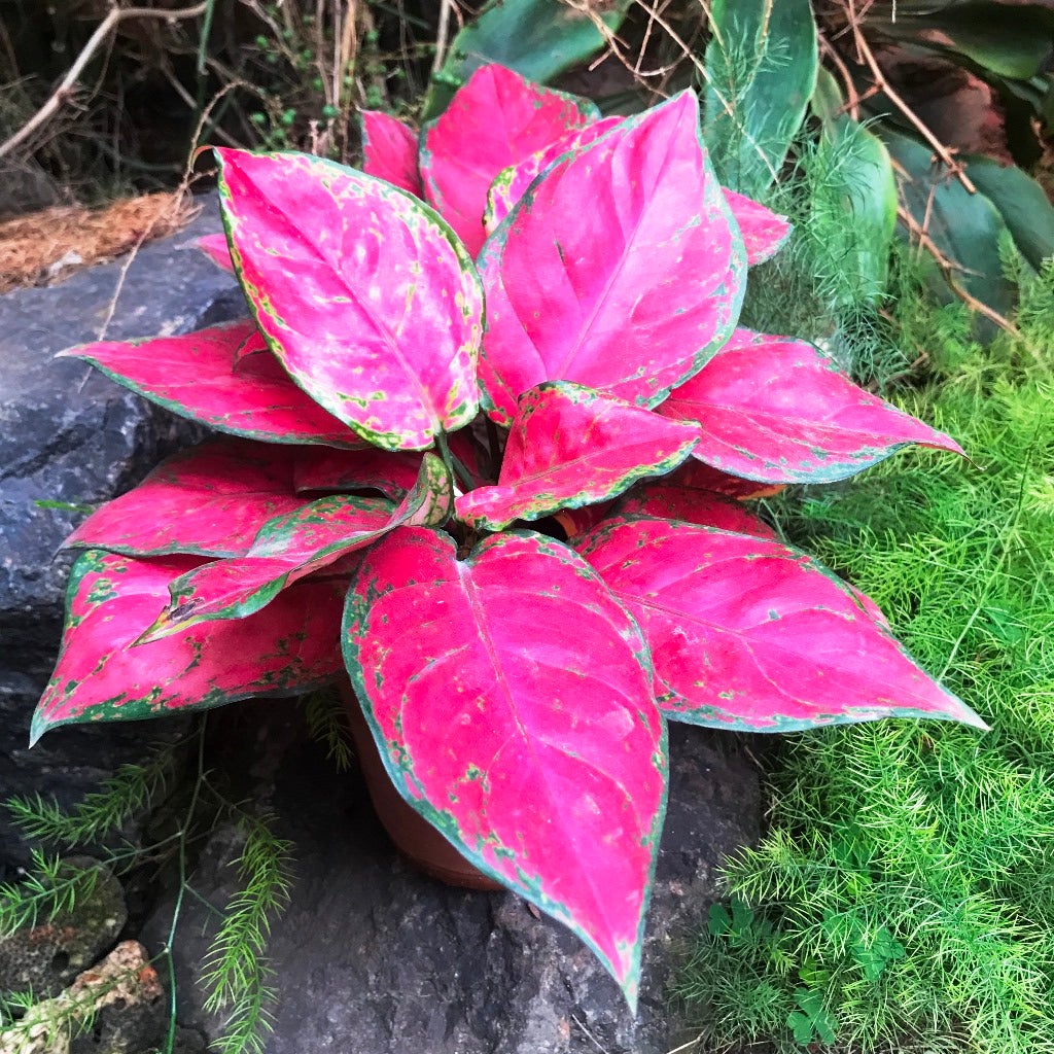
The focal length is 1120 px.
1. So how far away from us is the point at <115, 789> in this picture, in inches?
21.2 inches
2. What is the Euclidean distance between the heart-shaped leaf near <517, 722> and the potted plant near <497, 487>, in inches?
4.3 inches
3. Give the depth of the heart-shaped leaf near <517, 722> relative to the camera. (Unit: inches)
13.8 inches
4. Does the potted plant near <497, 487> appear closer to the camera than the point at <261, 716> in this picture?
yes
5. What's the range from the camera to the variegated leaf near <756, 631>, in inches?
16.0 inches
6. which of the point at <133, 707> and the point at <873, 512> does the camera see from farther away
the point at <873, 512>
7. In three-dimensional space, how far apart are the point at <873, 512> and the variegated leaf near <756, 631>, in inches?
9.4 inches
